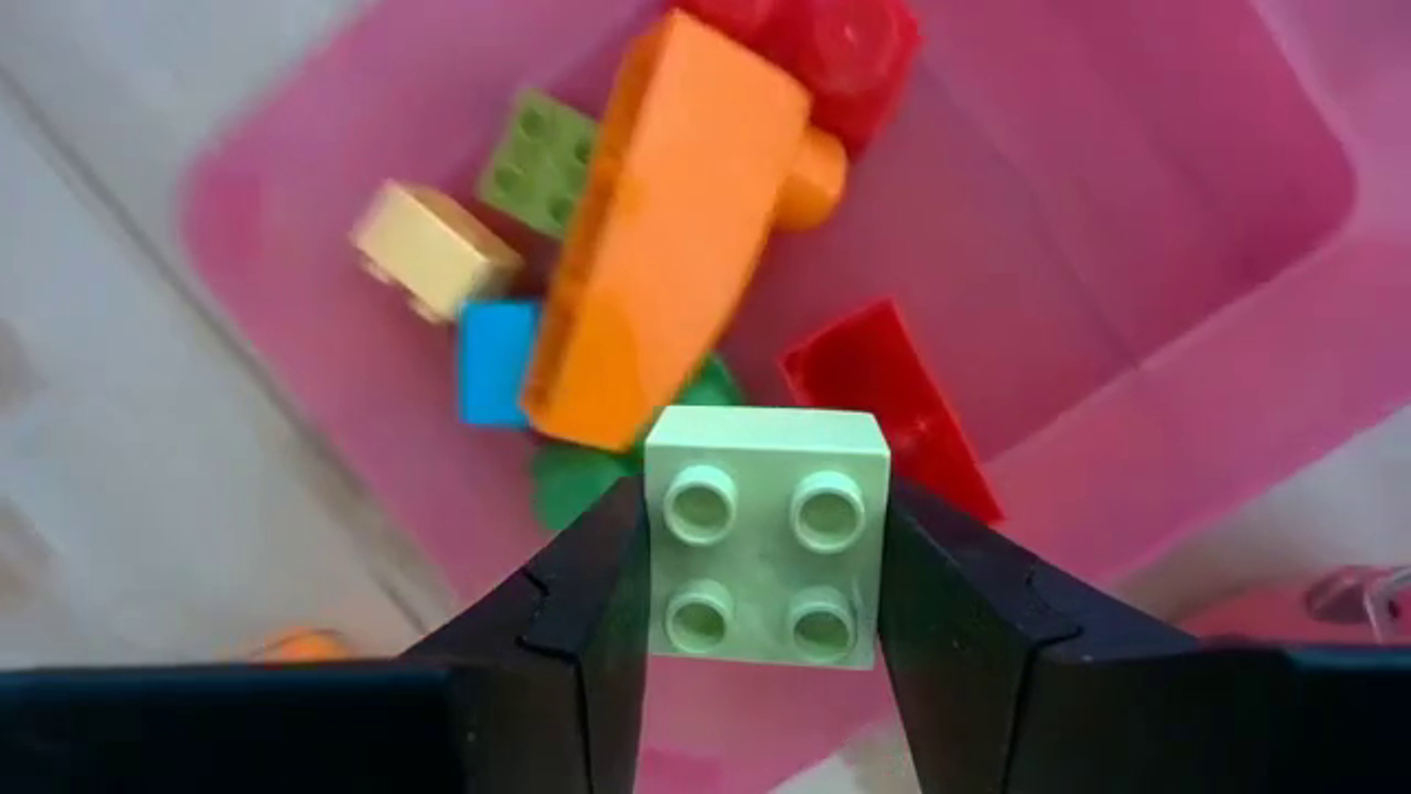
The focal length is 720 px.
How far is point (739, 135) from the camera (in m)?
0.16
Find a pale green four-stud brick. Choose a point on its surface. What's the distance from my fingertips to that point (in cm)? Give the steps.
Where the fingertips would meet: at (773, 518), depth: about 10.9 cm
Pale green four-stud brick: at (770, 537), depth: about 9.5 cm
Forward = object depth - fingertip depth = 9.5 - 10.9 = -1.4 cm
Right of the fingertips: about -0.2 cm
Down from the fingertips: about 0.0 cm
Distance = sqrt(forward^2 + right^2 + down^2) = sqrt((-1.4)^2 + (-0.2)^2 + 0.0^2) = 1.4 cm
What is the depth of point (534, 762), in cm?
4.4
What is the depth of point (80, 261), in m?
0.22
